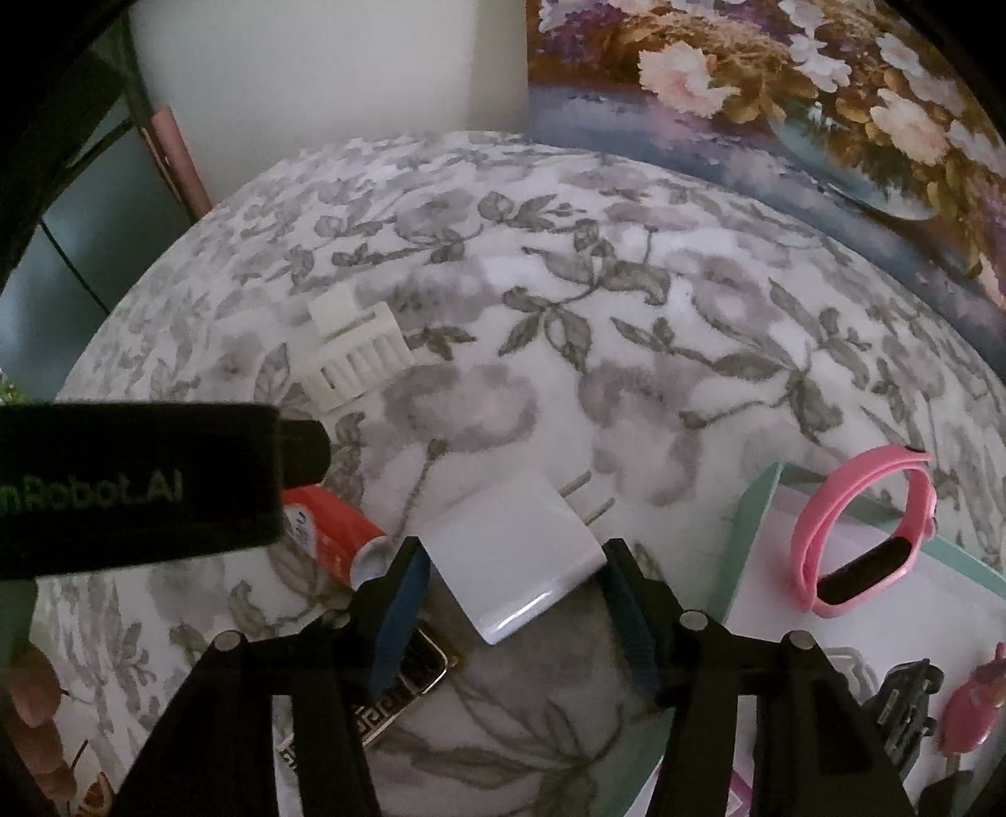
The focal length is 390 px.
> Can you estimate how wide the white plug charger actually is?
Around 0.041 meters
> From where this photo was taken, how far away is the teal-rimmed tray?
Around 0.098 meters
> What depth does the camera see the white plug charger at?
Around 0.104 meters
